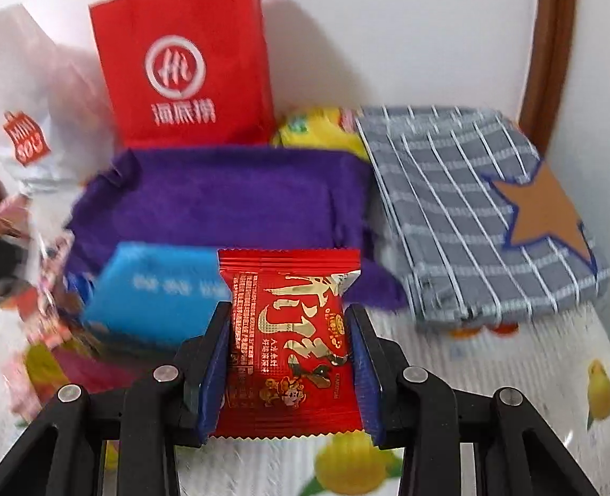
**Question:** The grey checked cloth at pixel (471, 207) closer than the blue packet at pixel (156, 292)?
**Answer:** Nope.

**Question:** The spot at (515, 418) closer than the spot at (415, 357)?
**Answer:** Yep.

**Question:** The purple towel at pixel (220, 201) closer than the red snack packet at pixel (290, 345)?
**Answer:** Nope.

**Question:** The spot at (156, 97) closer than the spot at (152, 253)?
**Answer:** Nope.

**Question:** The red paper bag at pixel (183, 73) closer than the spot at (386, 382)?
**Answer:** Nope.

